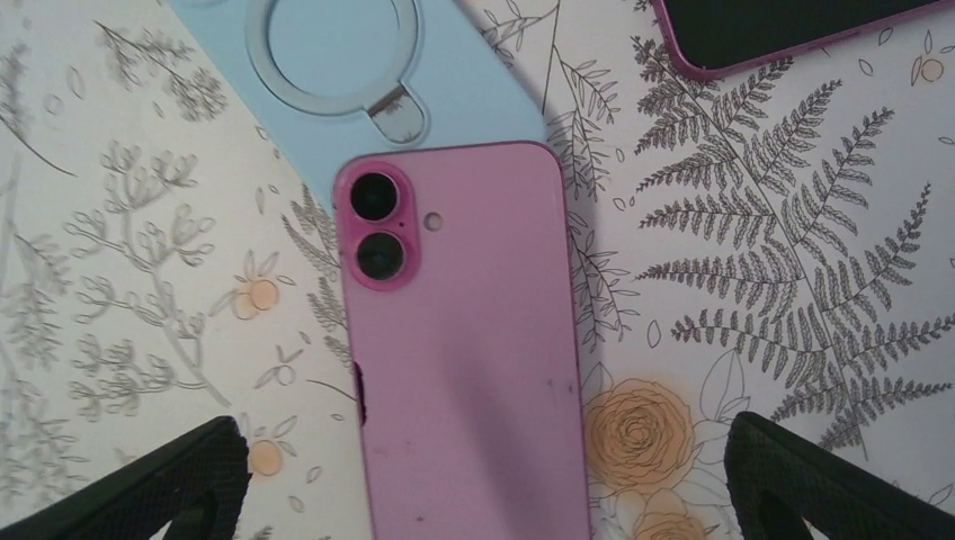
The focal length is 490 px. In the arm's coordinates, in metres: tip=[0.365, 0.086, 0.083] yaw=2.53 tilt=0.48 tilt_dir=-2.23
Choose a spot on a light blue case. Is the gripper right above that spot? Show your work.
Light blue case: at (416, 90)
Where the gripper would land: (487, 389)
Gap right in the image ~ -0.022 m
Gap up in the image ~ 0.096 m
Image right, in the arm's axes = (cos(yaw), sin(yaw)) = (cos(2.53), sin(2.53)) = (-0.819, 0.574)
Image up, in the arm's axes = (-sin(yaw), cos(yaw)) = (-0.574, -0.819)
Move = gap right * image right + gap up * image up = -0.022 * (-0.819, 0.574) + 0.096 * (-0.574, -0.819) = (-0.037, -0.091) m
Goal = tip + move = (0.365, 0.086) + (-0.037, -0.091) = (0.328, -0.005) m
Distance to move = sqrt((-0.037)**2 + (-0.091)**2) = 0.098 m
Lined up (within 0.02 m)? 0.098 >= 0.02, so no
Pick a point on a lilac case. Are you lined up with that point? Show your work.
Lilac case: at (458, 326)
Where the gripper would land: (487, 389)
Gap right in the image ~ -0.008 m
Gap up in the image ~ 0.020 m
Image right, in the arm's axes = (cos(yaw), sin(yaw)) = (cos(2.53), sin(2.53)) = (-0.819, 0.574)
Image up, in the arm's axes = (-sin(yaw), cos(yaw)) = (-0.574, -0.819)
Move = gap right * image right + gap up * image up = -0.008 * (-0.819, 0.574) + 0.020 * (-0.574, -0.819) = (-0.005, -0.021) m
Goal = tip + move = (0.365, 0.086) + (-0.005, -0.021) = (0.360, 0.065) m
Distance to move = sqrt((-0.005)**2 + (-0.021)**2) = 0.022 m
Lined up (within 0.02 m)? 0.022 >= 0.02, so no
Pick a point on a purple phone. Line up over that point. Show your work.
Purple phone: at (728, 36)
Where the gripper would land: (487, 389)
Gap right in the image ~ 0.080 m
Gap up in the image ~ 0.114 m
Image right, in the arm's axes = (cos(yaw), sin(yaw)) = (cos(2.53), sin(2.53)) = (-0.819, 0.574)
Image up, in the arm's axes = (-sin(yaw), cos(yaw)) = (-0.574, -0.819)
Move = gap right * image right + gap up * image up = 0.080 * (-0.819, 0.574) + 0.114 * (-0.574, -0.819) = (-0.131, -0.047) m
Goal = tip + move = (0.365, 0.086) + (-0.131, -0.047) = (0.234, 0.039) m
Distance to move = sqrt((-0.131)**2 + (-0.047)**2) = 0.139 m
Lined up to begin with (within 0.02 m)? 0.139 >= 0.02, so no
